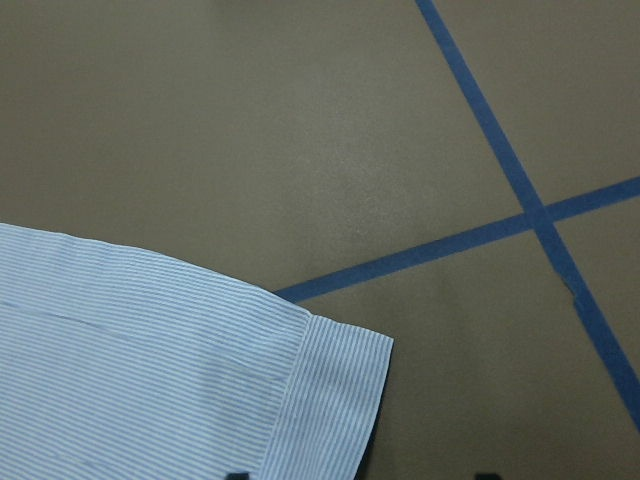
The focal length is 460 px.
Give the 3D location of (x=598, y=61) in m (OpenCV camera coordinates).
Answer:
(0.159, -0.102, 0.264)

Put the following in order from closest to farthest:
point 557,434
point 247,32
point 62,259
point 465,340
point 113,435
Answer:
point 557,434, point 465,340, point 113,435, point 62,259, point 247,32

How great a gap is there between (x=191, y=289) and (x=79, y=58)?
0.824 ft

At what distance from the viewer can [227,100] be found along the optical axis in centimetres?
32.1

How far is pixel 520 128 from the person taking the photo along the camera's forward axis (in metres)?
0.258

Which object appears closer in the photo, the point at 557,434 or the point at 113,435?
the point at 557,434

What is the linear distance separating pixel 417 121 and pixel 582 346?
0.150 metres

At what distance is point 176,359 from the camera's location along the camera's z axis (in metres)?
0.245

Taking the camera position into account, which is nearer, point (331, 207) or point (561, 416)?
point (561, 416)

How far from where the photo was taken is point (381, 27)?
1.037 feet

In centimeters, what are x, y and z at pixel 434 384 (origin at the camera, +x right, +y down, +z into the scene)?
(5.2, 6.7, 21.1)

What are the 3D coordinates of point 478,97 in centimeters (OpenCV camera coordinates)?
(9.3, -8.3, 27.3)

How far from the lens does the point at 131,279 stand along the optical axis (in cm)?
27.3

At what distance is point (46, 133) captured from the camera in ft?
1.154

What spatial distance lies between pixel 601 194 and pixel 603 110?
0.053 m

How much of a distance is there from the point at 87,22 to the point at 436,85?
314 millimetres

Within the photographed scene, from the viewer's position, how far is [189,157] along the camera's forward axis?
307mm

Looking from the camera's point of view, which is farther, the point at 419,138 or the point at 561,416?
the point at 419,138

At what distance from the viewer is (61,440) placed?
0.792ft

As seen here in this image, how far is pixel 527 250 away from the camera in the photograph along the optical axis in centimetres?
22.7

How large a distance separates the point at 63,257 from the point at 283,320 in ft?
0.516

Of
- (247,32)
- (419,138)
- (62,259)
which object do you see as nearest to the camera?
(419,138)

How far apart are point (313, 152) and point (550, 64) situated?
14.8 cm
